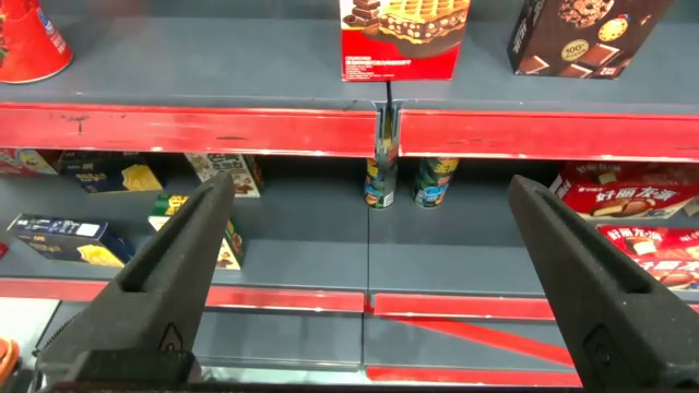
### depth from camera for the point at <383, 28>
(in millimeters) Leave out the unit.
283

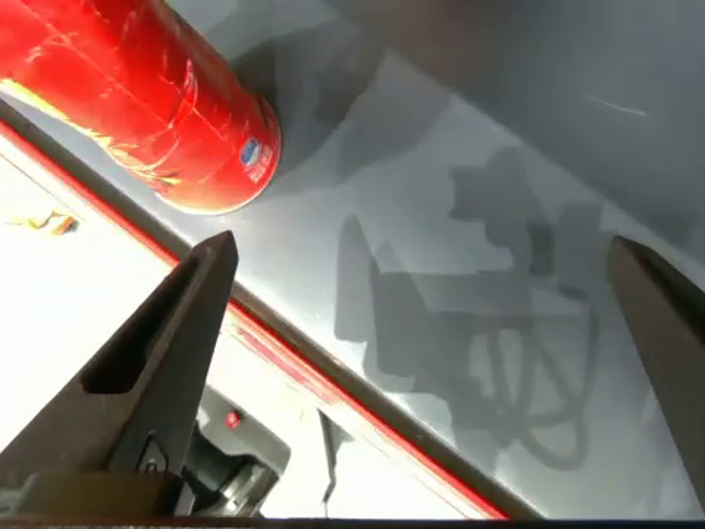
### depth from camera for the point at <558, 203>
(in millimeters) Leave out the unit.
241

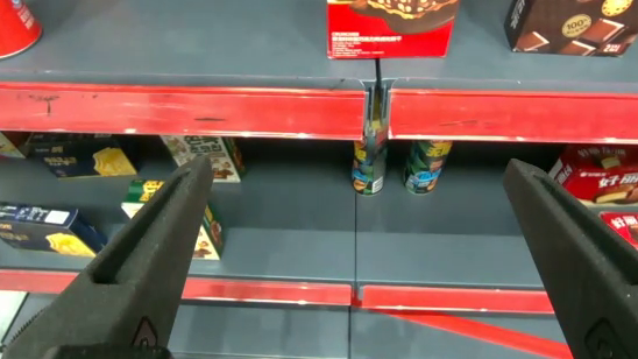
### depth from camera for the point at <129, 248>
(in millimeters) Leave out the unit.
88

